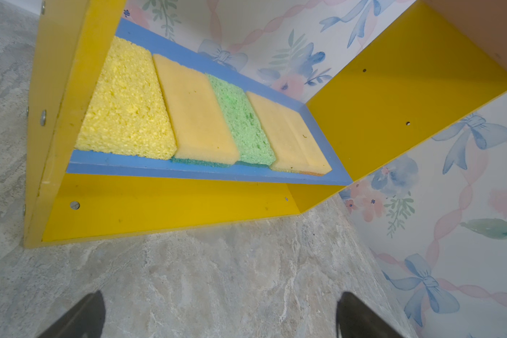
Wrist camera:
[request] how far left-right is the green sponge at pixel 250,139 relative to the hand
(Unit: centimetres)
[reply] 3.9 centimetres right.
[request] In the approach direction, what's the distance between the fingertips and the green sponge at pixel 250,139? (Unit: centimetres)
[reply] 20.4 centimetres.
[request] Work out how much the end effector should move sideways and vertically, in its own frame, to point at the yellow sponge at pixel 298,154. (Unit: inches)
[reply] 4.5 inches right, 1.9 inches down.
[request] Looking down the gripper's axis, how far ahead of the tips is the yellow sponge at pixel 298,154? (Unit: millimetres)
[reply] 244 millimetres.
